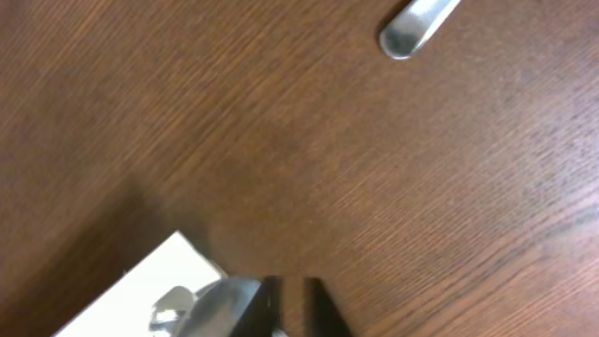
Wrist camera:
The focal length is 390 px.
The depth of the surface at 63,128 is 22.8 cm.
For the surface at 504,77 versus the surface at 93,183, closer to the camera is the surface at 504,77.
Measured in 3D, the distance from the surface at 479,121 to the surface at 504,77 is 2.5 cm.
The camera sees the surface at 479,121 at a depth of 20.7 cm.
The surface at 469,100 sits 20.4 cm from the camera.
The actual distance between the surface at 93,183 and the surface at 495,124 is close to 23.7 cm.
